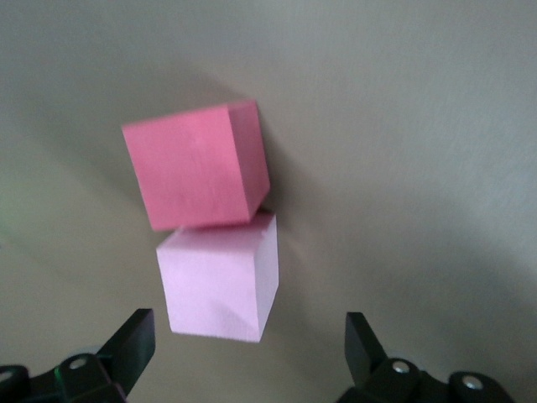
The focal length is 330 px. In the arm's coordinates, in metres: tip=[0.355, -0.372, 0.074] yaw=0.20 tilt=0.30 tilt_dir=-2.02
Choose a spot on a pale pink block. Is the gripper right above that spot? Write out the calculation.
Pale pink block: at (219, 272)
Where the gripper would land: (262, 294)
Gap right in the picture ≈ -0.022 m
Gap up in the picture ≈ 0.017 m
Picture right, in the arm's axes = (cos(yaw), sin(yaw)) = (cos(0.20), sin(0.20)) = (0.980, 0.199)
Picture up, in the arm's axes = (-sin(yaw), cos(yaw)) = (-0.199, 0.980)
Move = gap right × picture right + gap up × picture up = -0.022 × (0.980, 0.199) + 0.017 × (-0.199, 0.980) = (-0.025, 0.012) m
Goal = tip + move = (0.355, -0.372) + (-0.025, 0.012) = (0.330, -0.360) m
Length of the move = √((-0.025)² + 0.012²) = 0.028 m
Lined up (within 0.02 m)? 0.028 ≥ 0.02, so no
